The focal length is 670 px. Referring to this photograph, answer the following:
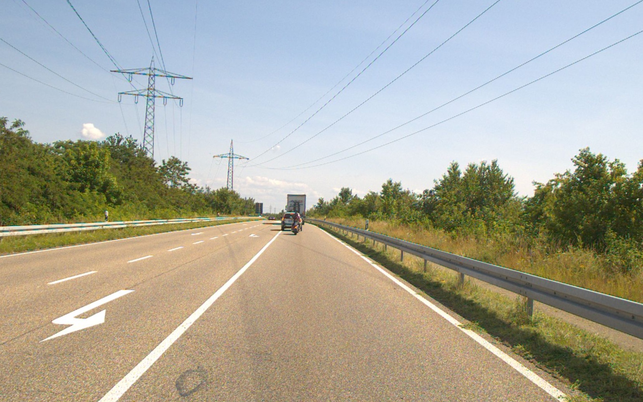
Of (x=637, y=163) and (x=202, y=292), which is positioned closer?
(x=202, y=292)

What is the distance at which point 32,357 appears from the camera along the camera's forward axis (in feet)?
22.4

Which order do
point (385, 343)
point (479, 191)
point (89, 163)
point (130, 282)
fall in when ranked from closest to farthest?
1. point (385, 343)
2. point (130, 282)
3. point (89, 163)
4. point (479, 191)

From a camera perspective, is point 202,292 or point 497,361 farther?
point 202,292

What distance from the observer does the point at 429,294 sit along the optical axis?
13.0 m

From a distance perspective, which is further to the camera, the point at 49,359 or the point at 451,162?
the point at 451,162

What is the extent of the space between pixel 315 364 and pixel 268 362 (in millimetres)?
482

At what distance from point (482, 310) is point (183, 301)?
4.92m

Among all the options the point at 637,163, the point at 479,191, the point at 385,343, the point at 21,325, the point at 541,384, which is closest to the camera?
the point at 541,384

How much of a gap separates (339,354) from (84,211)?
41206 millimetres

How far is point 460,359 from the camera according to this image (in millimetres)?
7114

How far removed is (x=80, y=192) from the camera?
46645 millimetres

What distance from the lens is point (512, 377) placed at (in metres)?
6.35

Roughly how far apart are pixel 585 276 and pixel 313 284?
7.05m

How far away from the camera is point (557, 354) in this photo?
279 inches

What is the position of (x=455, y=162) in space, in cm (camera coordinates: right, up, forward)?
(1417, 387, 7080)

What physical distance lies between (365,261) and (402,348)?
14099 millimetres

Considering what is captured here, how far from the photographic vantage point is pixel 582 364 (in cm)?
649

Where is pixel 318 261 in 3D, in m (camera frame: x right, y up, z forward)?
(-0.08, -1.83, 21.29)

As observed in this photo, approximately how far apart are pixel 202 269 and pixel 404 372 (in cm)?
1183

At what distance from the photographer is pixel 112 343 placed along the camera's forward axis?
7.54m

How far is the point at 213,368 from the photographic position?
6625mm

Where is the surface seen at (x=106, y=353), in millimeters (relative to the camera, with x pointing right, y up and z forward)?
(-2270, -1531, 7097)
